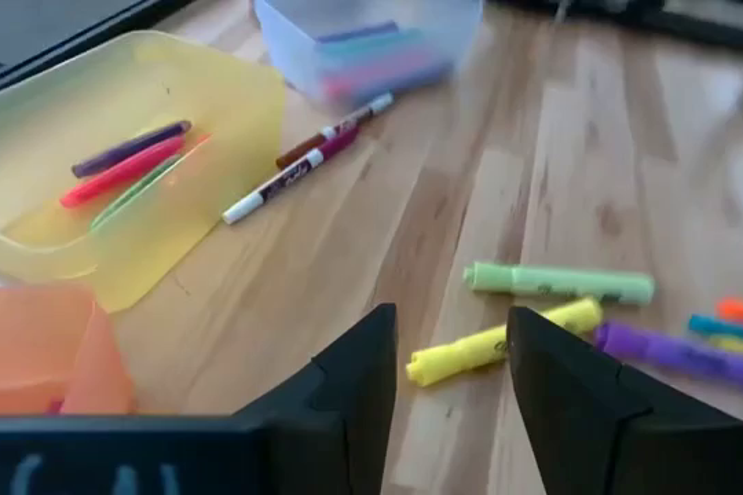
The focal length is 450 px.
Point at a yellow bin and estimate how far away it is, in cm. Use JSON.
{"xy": [238, 124], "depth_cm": 27.2}
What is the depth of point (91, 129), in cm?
31.1
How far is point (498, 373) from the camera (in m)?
0.25
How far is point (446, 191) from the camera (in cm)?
34.1
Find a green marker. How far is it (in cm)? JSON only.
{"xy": [562, 286], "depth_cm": 27.9}
